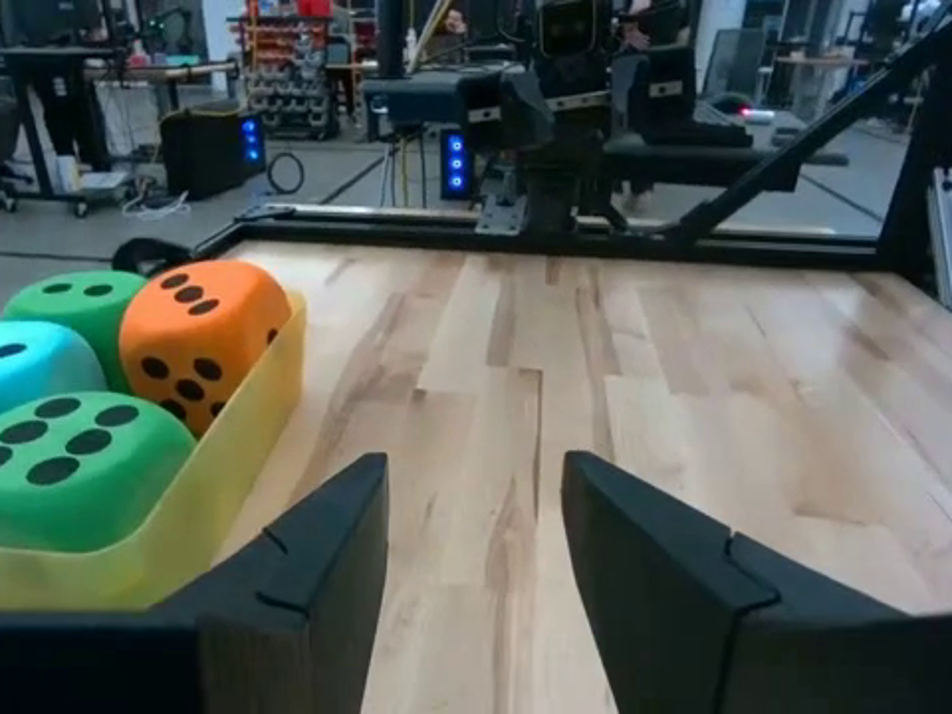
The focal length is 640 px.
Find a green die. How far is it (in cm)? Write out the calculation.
Location: (80, 300)
Opposite edges: (5, 313), (117, 331)
Size in the image = sqrt((117 - 5)^2 + (331 - 313)^2) = 113 px
Real size ≈ 6.3 cm
Distance = focal length * real size / size in the image = 640 * 6.3 / 113 = 35.7 cm
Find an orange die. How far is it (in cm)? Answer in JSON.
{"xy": [207, 314], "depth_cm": 35.5}
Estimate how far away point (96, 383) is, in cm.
35.5
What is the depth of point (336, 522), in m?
0.08
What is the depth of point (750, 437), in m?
0.40
